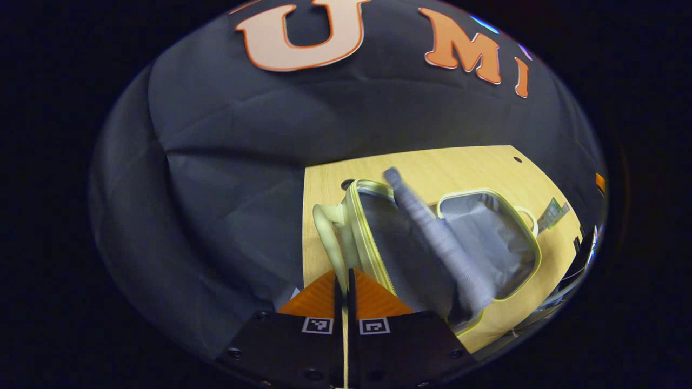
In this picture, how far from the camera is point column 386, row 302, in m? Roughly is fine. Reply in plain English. I'd estimate 0.08 metres.
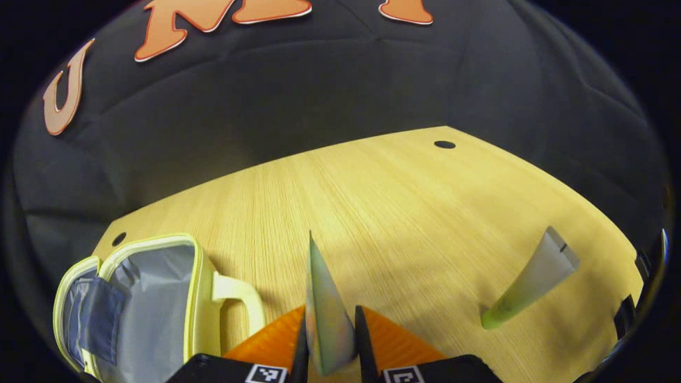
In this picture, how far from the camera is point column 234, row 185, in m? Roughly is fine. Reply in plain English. I'd estimate 0.43 metres.
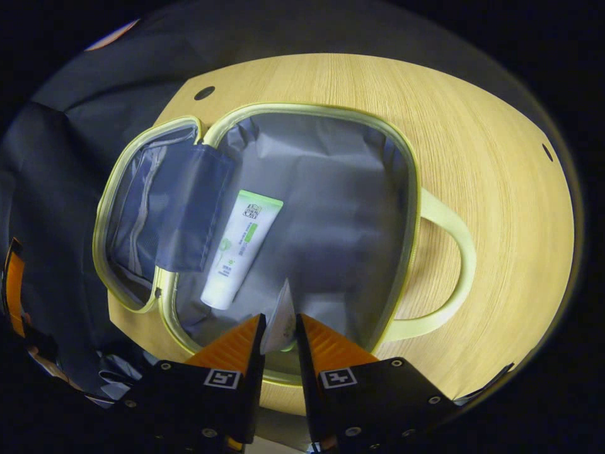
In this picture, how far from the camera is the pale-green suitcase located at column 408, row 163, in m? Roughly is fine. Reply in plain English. I'd estimate 0.15 metres.
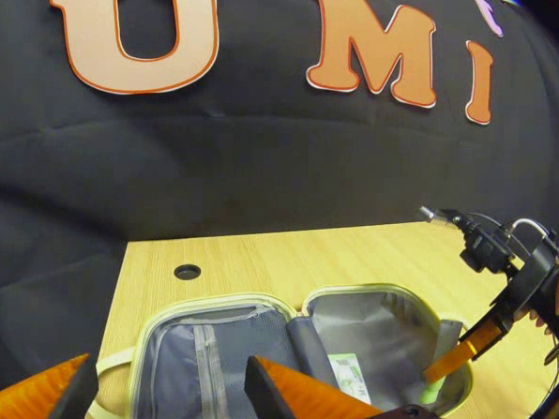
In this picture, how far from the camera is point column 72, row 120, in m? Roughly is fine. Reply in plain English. I'd estimate 0.48 metres.
